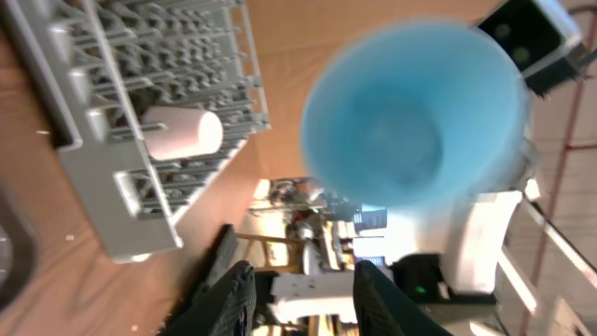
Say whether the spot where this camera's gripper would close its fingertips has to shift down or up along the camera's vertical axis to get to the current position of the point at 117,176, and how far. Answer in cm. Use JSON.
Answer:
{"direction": "up", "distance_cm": 2.5}

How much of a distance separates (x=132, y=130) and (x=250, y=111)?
47.5 cm

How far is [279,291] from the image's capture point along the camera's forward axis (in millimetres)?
488

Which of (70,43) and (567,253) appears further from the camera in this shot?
(567,253)

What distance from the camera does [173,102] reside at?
1.721 ft

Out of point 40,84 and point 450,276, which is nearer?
point 40,84

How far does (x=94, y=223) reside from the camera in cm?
36.1

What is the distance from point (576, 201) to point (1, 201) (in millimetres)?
4117

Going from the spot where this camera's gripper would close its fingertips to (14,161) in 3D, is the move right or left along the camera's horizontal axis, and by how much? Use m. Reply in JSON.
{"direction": "left", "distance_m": 0.274}

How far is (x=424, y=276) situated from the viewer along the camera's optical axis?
430 mm

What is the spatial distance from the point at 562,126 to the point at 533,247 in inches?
52.13

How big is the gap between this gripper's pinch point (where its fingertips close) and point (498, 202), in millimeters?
314

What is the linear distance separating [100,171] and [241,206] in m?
0.505

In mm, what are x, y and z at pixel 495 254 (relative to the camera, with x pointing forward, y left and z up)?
(362, -235, -103)

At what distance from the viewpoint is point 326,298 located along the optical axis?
46.2cm

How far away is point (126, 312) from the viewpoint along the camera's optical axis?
404 millimetres

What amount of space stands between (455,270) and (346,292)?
16.2 centimetres

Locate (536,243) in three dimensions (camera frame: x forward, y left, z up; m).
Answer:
(3.179, -2.503, -0.790)

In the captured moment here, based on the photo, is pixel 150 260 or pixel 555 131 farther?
pixel 555 131

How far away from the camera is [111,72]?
0.944ft

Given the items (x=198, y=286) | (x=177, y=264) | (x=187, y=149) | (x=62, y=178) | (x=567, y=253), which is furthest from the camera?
(x=567, y=253)

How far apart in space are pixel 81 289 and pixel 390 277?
399mm

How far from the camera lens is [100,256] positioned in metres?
0.371

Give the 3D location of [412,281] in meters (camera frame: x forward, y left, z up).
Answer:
(0.432, -0.160, -0.161)

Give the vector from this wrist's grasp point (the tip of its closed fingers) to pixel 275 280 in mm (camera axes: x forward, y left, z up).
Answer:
(414, 41, -154)

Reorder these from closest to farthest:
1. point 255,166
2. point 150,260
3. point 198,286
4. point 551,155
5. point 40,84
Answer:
point 40,84
point 150,260
point 198,286
point 255,166
point 551,155

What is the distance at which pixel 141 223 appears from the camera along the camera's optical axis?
356 millimetres
